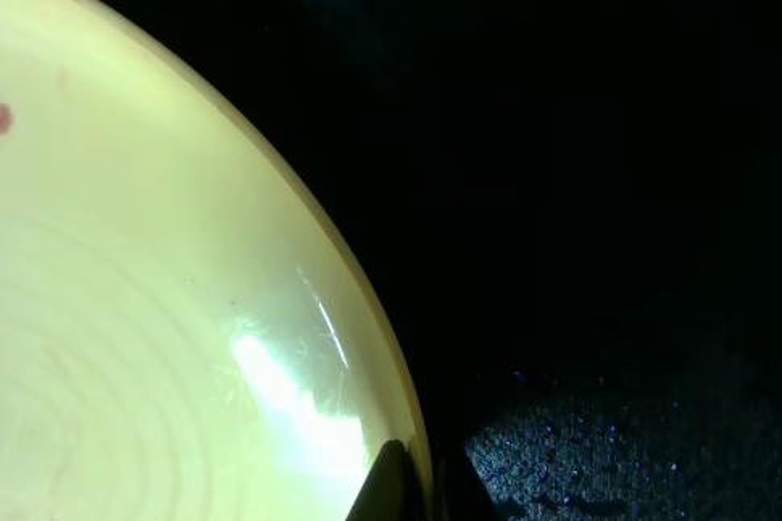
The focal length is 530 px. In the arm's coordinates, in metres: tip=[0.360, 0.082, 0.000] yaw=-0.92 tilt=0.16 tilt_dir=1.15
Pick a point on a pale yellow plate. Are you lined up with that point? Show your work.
Pale yellow plate: at (157, 397)
Going straight down, the gripper lands at: (410, 455)
Offset right in the picture ≈ -0.049 m
Offset up in the picture ≈ 0.011 m
Picture right, in the arm's axes = (cos(yaw), sin(yaw)) = (cos(-0.92), sin(-0.92)) = (0.606, -0.796)
Picture up, in the arm's axes = (-sin(yaw), cos(yaw)) = (0.796, 0.606)
Move = offset right × picture right + offset up × picture up = -0.049 × (0.606, -0.796) + 0.011 × (0.796, 0.606) = (-0.021, 0.046) m
New position = tip + move = (0.360, 0.082) + (-0.021, 0.046) = (0.339, 0.128) m
Length of the move = √((-0.021)² + 0.046²) = 0.051 m
Lined up (within 0.02 m)? 0.051 ≥ 0.02, so no
